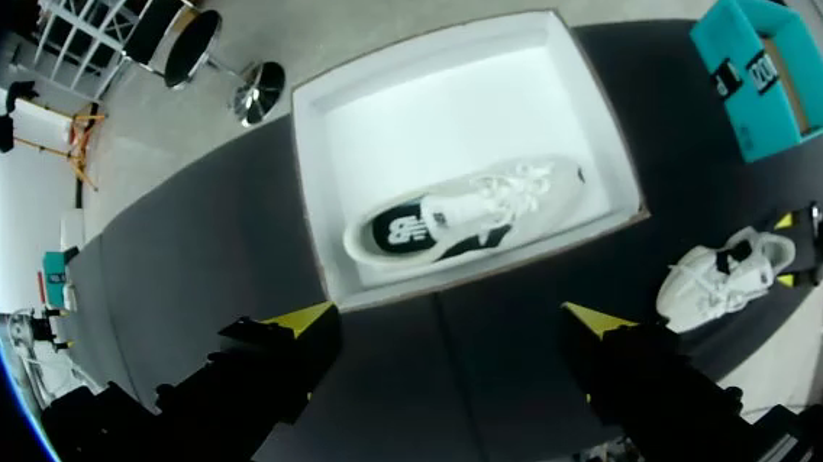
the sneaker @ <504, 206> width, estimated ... 3.4 inches
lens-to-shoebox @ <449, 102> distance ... 16.9 inches
